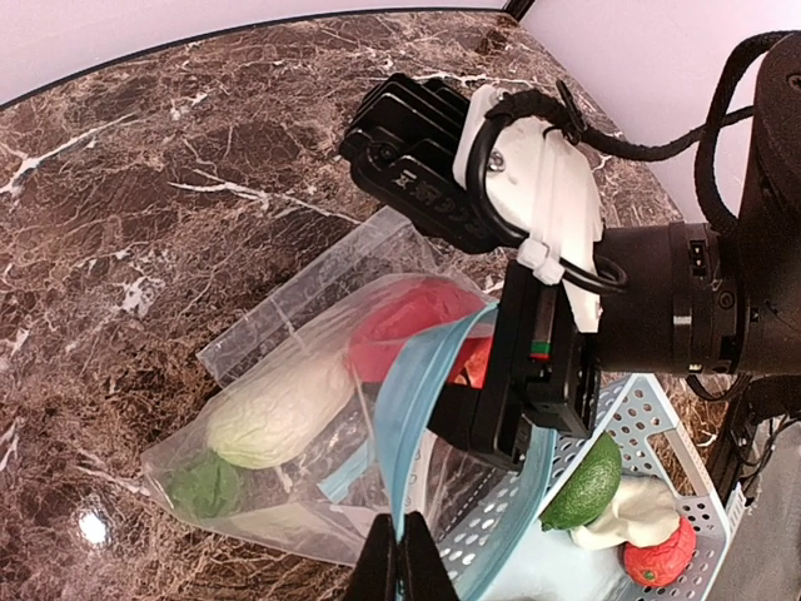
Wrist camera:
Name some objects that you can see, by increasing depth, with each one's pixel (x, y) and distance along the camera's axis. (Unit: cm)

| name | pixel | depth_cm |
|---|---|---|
| pale green napa cabbage | [267, 418] | 21.4 |
| green lime | [209, 487] | 22.2 |
| red vegetable | [661, 565] | 25.5 |
| green lime | [593, 485] | 26.1 |
| white plastic basket | [548, 566] | 27.9 |

